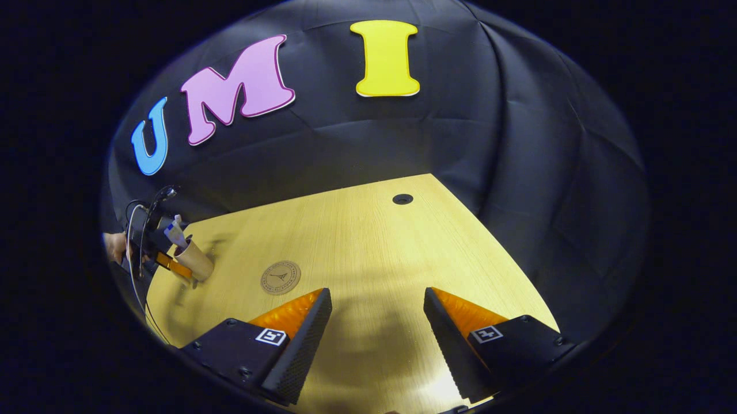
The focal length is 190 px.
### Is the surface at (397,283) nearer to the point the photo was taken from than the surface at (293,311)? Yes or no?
no

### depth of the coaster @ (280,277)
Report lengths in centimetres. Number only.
30.3

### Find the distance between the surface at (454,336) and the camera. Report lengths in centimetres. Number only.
7.1

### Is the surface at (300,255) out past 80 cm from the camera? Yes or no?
no

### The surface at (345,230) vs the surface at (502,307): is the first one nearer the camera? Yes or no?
no

